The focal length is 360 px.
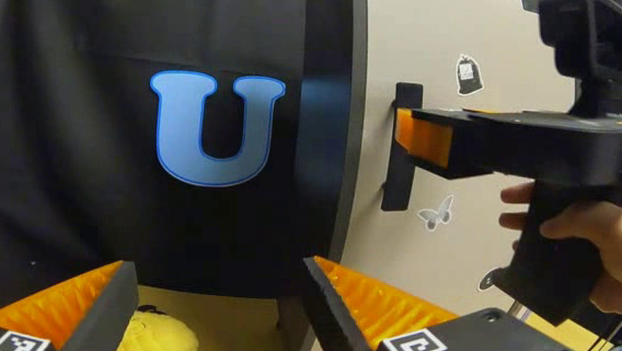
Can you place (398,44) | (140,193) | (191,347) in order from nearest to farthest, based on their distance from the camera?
(398,44)
(191,347)
(140,193)

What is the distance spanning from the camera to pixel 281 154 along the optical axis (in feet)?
3.037

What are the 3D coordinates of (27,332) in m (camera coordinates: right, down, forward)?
(-0.079, 0.064, 0.073)

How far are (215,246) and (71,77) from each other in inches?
24.64

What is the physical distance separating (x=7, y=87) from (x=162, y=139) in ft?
1.376

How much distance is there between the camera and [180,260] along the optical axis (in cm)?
90.2

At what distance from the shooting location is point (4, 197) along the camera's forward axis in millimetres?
607

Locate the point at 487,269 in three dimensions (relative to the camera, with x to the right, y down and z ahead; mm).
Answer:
(273, 172, 467)

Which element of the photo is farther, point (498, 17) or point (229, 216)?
point (229, 216)

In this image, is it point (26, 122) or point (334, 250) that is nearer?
point (334, 250)

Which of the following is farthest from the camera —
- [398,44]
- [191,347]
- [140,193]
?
[140,193]

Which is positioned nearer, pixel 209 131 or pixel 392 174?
pixel 392 174

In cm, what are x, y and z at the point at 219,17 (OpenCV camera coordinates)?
(-21.8, -44.9, 77.2)

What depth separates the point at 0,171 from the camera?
0.587 m

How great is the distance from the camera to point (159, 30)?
719 millimetres

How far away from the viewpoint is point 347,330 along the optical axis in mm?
103

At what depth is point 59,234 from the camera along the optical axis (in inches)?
28.94

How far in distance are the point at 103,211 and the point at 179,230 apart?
20.7cm

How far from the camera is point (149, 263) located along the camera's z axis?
2.862 ft

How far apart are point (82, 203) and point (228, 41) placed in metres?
0.606

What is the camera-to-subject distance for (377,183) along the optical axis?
391 mm

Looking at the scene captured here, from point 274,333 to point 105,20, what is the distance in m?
0.928

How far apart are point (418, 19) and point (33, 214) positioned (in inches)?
36.62
